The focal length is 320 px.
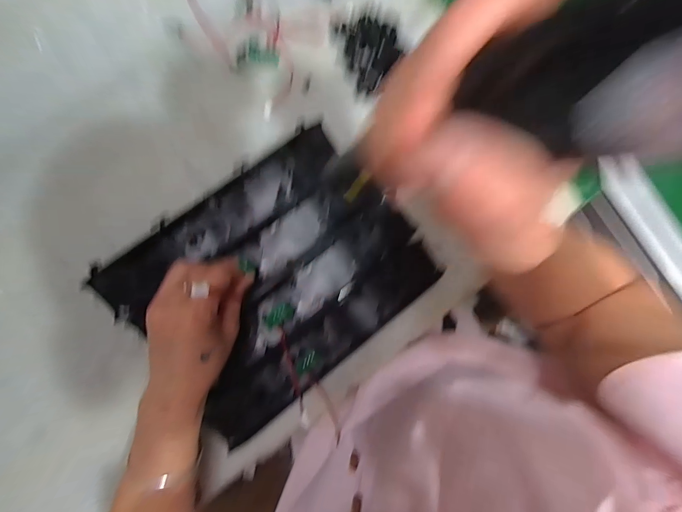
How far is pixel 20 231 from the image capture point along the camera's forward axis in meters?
0.326

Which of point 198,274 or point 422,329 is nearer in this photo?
point 198,274

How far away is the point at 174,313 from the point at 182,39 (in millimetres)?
291

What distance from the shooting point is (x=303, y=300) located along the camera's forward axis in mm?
332

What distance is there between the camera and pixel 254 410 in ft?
1.021

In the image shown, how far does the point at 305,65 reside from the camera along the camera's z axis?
34.0 cm

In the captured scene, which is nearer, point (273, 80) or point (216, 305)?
point (216, 305)

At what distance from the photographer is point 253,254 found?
31.7cm

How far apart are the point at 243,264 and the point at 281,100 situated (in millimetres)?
180

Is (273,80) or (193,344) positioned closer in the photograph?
(193,344)

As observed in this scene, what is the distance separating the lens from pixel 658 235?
0.365m

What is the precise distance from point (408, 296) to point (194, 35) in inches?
14.23

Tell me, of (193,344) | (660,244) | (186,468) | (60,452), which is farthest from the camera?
(660,244)

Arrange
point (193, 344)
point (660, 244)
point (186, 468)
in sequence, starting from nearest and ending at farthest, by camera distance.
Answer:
point (193, 344) < point (186, 468) < point (660, 244)

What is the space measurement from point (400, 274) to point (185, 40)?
33.6 cm

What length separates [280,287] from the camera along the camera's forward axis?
0.327 m

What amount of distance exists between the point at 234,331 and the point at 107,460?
20.1 centimetres

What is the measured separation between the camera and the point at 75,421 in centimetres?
31.3

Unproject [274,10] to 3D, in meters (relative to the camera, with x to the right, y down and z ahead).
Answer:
(-0.068, -0.251, 0.324)

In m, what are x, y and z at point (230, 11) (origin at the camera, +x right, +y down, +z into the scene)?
(-0.117, -0.260, 0.338)

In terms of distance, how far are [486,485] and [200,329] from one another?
0.205m

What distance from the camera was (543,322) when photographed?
0.851ft

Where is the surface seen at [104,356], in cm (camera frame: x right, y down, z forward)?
(-22.6, 9.5, 30.2)
